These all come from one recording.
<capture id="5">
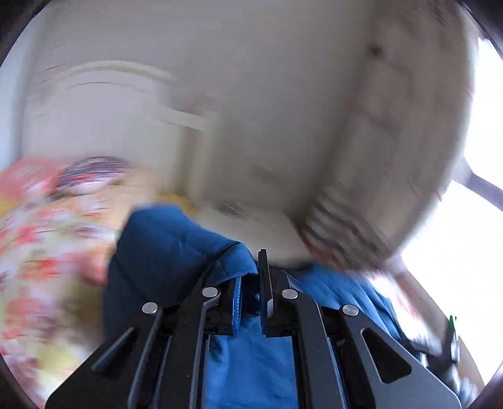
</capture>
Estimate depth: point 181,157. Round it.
38 in

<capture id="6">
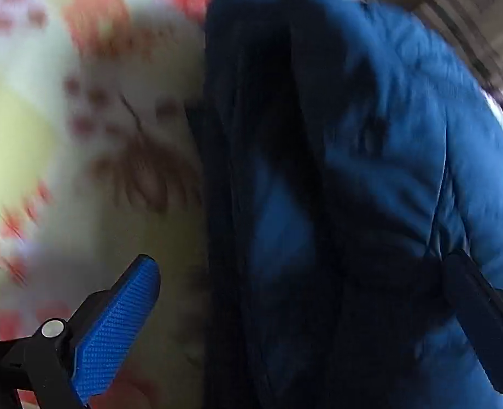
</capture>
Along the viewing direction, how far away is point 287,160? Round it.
5 in

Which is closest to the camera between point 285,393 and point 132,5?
point 285,393

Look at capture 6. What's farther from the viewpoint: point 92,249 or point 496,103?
point 496,103

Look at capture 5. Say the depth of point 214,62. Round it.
31 in

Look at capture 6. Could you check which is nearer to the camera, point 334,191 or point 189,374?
point 334,191

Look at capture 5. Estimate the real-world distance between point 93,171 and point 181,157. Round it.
19 in

